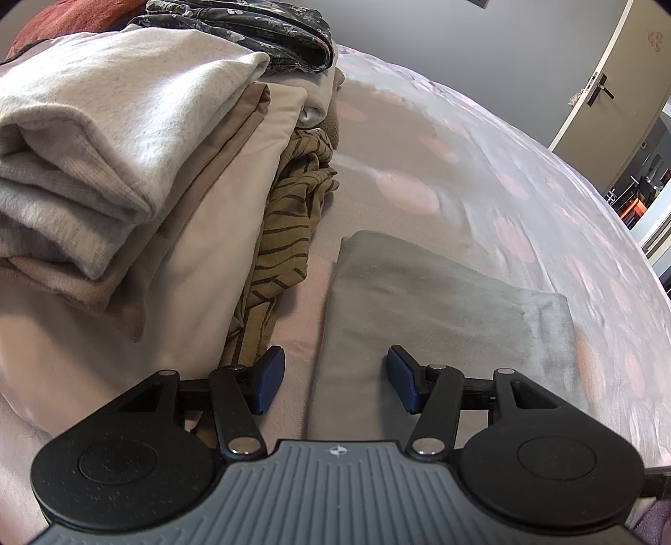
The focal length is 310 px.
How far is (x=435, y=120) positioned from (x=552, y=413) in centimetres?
60.9

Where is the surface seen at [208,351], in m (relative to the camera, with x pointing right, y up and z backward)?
(-0.043, -0.024, -0.097)

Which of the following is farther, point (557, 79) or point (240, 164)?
point (557, 79)

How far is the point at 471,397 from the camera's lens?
8.8cm

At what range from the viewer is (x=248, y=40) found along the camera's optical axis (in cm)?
21.2

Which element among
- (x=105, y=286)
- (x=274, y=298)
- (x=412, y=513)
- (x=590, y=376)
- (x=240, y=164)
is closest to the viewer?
(x=412, y=513)

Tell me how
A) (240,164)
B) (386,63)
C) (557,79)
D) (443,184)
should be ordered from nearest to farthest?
(240,164) → (443,184) → (386,63) → (557,79)

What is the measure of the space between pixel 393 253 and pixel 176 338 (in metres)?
0.137

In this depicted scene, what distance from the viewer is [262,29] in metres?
0.223

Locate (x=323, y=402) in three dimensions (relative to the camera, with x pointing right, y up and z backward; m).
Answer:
(-0.006, -0.058, -0.142)

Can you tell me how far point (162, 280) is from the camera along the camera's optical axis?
95 mm

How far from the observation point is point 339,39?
4.580 feet

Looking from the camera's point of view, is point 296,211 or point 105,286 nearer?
point 105,286

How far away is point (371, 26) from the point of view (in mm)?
1324

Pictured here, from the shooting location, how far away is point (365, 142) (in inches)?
14.06

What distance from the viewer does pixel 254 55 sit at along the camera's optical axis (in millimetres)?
177

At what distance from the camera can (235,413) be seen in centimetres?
7.3

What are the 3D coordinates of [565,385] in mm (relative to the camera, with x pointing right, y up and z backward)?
(166, -77, -174)

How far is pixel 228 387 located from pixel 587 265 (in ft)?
1.795

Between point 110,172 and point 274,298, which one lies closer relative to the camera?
point 110,172

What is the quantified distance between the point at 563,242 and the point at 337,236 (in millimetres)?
405

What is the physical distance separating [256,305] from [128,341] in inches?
3.19

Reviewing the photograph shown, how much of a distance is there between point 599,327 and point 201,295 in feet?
1.473
